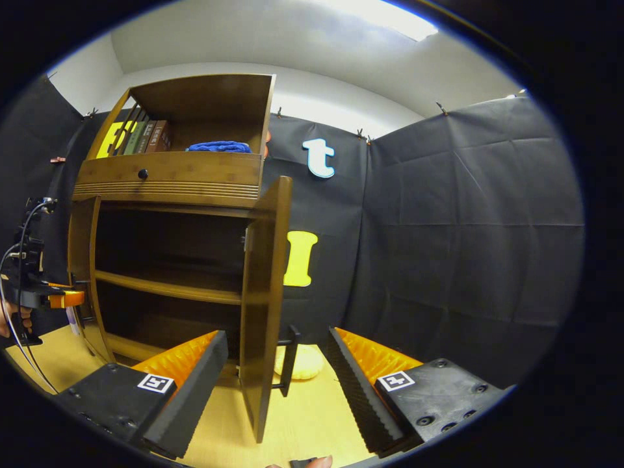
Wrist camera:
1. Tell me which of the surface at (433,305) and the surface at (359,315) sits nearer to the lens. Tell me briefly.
It's the surface at (433,305).
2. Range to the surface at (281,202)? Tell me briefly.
Depth: 18.0cm.
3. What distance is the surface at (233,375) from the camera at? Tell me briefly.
45.1cm or so.
